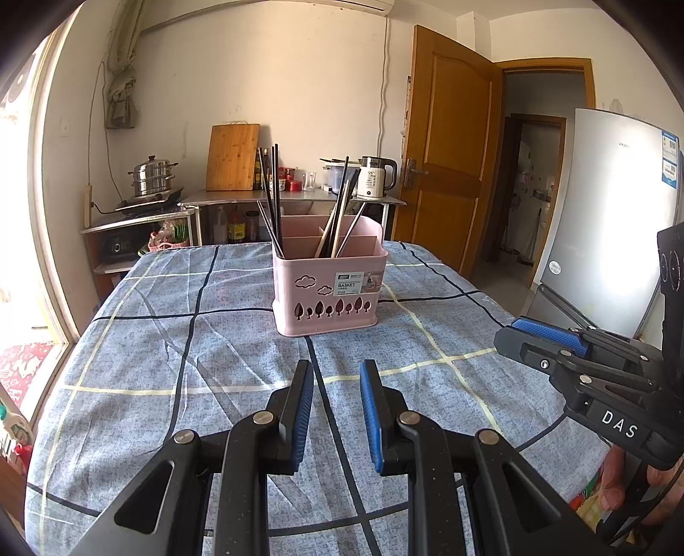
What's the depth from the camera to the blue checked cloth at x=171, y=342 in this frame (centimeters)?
30.0 cm
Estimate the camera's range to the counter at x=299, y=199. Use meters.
1.229 m
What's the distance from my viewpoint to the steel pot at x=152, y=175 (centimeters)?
102.4 cm
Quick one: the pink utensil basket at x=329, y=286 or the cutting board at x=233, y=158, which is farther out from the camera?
The cutting board
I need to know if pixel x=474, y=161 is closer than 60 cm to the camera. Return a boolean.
False
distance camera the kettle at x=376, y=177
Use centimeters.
127.1 cm
